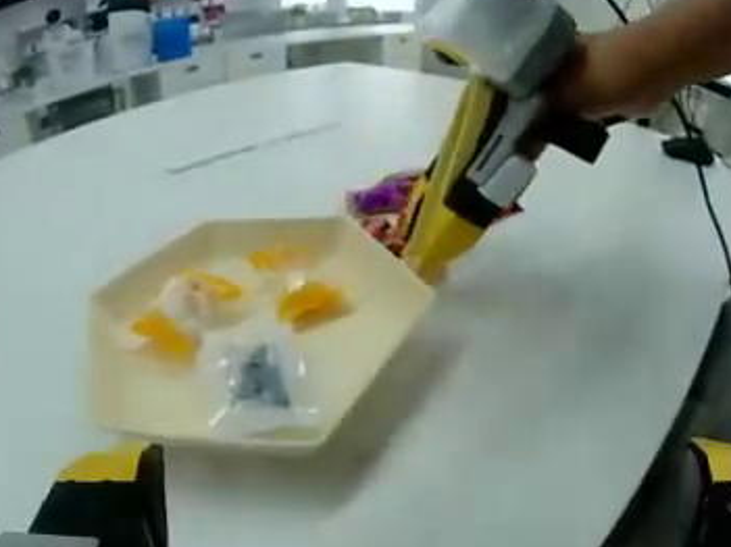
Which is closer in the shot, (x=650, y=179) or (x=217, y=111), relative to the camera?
(x=650, y=179)

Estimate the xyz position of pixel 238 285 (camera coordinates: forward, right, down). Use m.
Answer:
(0.288, -0.085, 0.009)

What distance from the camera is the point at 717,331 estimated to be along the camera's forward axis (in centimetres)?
24.6

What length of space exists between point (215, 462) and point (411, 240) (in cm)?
20.0

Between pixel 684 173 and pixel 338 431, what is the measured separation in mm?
587

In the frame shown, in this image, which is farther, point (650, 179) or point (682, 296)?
point (650, 179)

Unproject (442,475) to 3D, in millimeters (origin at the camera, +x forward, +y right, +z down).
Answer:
(186, 33, 93)

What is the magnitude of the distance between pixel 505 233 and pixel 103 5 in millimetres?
6590

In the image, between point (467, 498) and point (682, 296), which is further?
point (682, 296)

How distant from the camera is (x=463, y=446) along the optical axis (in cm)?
19.8

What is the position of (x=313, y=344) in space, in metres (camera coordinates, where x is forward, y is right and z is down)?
(0.254, -0.031, 0.041)

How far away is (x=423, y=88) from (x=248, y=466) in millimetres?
892

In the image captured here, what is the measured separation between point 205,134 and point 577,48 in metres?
0.614

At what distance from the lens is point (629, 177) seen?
477 millimetres

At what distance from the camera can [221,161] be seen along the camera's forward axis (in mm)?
557

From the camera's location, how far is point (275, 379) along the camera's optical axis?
21.8 centimetres

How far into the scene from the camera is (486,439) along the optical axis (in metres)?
0.200

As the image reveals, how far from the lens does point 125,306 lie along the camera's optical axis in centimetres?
27.0

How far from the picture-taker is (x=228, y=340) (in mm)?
245

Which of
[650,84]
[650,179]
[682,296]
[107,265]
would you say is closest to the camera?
[650,84]

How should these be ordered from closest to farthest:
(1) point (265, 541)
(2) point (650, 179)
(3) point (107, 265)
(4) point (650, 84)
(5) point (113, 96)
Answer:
(1) point (265, 541), (4) point (650, 84), (3) point (107, 265), (2) point (650, 179), (5) point (113, 96)

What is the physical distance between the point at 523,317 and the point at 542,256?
0.083 m

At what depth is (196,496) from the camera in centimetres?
17.8
